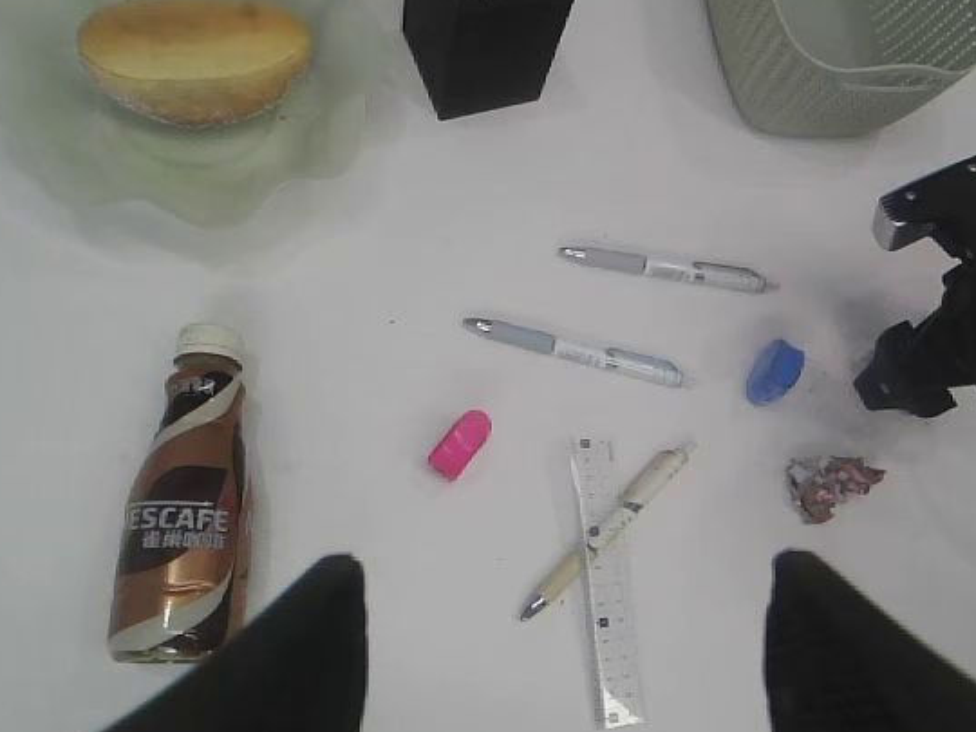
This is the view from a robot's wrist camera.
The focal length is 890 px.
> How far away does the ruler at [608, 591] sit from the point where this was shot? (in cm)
Approx. 49.6 cm.
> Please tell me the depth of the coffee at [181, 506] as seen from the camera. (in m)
Approx. 0.409 m.
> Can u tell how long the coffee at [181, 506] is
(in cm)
Approx. 16.3 cm.
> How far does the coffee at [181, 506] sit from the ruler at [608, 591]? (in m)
Approx. 0.227 m.
